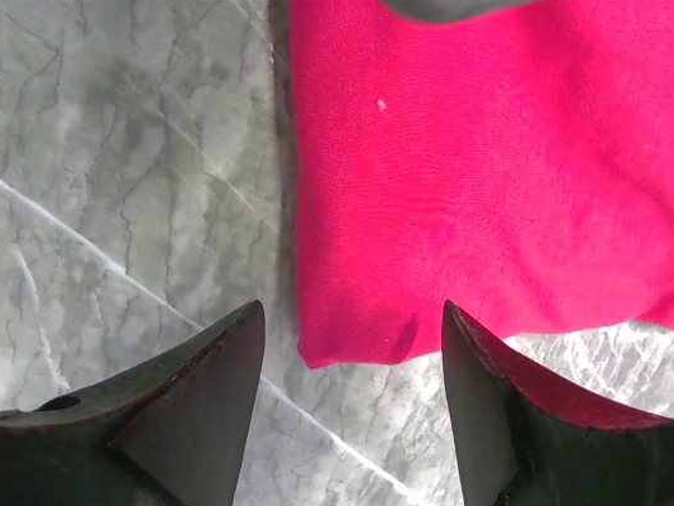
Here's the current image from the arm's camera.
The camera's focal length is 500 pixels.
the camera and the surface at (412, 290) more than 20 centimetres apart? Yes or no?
No
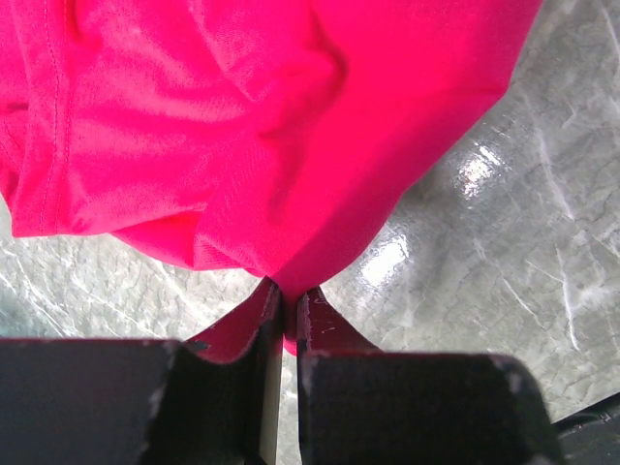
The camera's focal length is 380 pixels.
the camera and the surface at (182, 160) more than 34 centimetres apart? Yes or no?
No
